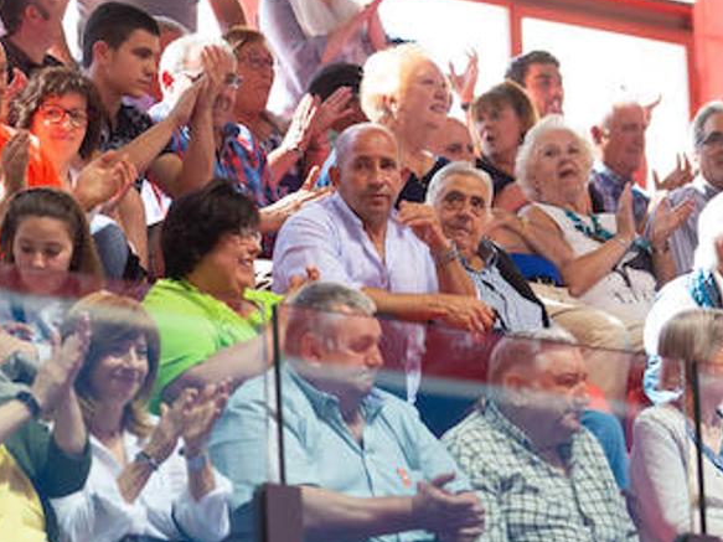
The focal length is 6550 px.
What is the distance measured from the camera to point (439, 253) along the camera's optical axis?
1764 cm

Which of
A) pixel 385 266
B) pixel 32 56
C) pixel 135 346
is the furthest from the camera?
pixel 32 56

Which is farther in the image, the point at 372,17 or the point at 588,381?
the point at 372,17

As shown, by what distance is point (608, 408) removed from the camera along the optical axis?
13.8 m

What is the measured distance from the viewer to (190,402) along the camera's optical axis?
1268 centimetres

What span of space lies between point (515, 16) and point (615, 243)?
39.2 ft

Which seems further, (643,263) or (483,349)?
(643,263)

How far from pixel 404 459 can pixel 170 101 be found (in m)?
5.74

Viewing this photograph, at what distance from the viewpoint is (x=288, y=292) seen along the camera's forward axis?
16.8m

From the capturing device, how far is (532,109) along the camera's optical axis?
69.4ft

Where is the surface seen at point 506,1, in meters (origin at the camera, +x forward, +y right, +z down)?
(31.52, 0.70, -1.29)

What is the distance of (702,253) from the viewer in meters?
18.1

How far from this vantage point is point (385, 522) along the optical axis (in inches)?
522

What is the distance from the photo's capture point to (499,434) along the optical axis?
1348cm

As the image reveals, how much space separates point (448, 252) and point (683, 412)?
370 cm

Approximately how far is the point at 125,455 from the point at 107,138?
6.19 meters

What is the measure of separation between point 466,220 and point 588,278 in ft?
4.76

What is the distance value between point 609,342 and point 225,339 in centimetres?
510

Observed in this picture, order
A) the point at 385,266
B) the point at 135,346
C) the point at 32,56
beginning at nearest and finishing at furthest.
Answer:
the point at 135,346 < the point at 385,266 < the point at 32,56

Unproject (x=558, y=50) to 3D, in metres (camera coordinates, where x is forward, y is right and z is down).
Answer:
(31.93, 0.96, -1.07)

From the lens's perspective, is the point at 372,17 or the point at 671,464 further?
the point at 372,17

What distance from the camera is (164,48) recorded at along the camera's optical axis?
67.6ft

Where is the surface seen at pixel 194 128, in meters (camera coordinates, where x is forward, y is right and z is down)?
(18.91, -0.48, -0.41)
